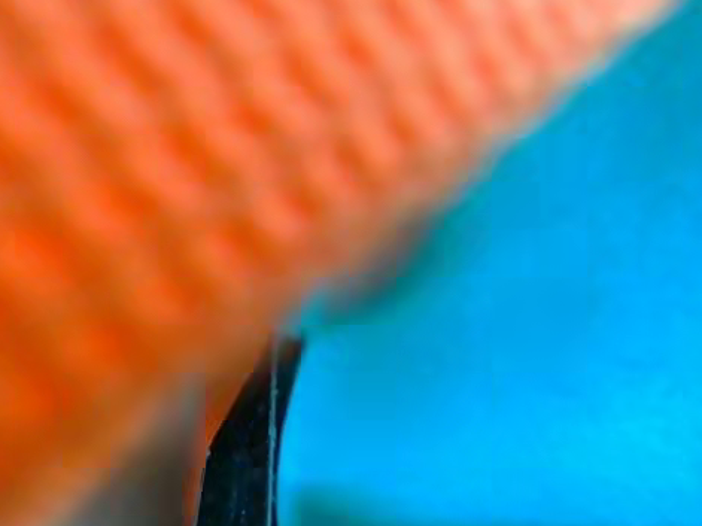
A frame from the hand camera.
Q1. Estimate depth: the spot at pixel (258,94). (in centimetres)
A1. Around 7.3 cm.

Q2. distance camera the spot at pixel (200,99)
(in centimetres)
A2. Somewhere near 6.9 cm.

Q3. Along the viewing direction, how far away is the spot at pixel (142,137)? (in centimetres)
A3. Roughly 6.5 cm from the viewpoint.

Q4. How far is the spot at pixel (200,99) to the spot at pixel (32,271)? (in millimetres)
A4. roughly 28 mm

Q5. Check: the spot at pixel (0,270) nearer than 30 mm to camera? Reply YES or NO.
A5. NO

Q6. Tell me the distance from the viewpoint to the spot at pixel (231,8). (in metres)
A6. Around 0.070 m.

